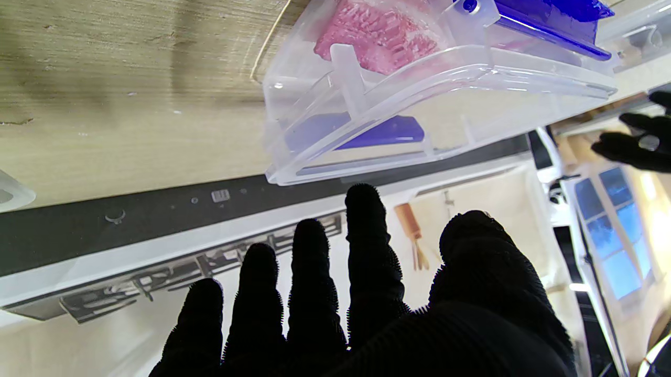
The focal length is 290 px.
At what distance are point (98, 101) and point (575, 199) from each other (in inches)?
59.91

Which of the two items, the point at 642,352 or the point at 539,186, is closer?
the point at 539,186

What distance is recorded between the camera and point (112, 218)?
0.37 metres

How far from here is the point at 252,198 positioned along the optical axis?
18.69 inches

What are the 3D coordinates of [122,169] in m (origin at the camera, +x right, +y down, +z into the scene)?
(-0.203, -0.021, 0.287)

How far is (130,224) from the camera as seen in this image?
14.95 inches

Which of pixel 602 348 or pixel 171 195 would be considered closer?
pixel 171 195

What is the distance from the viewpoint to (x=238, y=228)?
449 mm

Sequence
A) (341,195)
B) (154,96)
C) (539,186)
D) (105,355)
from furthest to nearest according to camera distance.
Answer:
(539,186) > (341,195) > (105,355) > (154,96)

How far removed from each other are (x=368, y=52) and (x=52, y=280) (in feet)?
1.37

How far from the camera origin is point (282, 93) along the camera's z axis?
0.19 m

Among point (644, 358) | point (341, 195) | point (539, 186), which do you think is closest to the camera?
point (341, 195)

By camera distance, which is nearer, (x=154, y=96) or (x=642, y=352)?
(x=154, y=96)

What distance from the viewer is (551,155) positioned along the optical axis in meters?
1.15

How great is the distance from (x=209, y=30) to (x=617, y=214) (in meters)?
1.71

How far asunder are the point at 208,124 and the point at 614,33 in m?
0.36

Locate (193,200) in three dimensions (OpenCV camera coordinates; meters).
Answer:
(-0.196, 0.015, 0.427)

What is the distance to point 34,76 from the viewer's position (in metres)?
0.13

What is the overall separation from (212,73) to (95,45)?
5.5cm

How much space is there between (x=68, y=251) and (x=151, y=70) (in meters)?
0.32

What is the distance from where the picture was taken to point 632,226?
4.025ft

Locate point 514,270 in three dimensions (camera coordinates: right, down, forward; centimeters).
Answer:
(4.4, 1.9, 6.6)

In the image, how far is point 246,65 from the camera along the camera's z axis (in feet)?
0.54
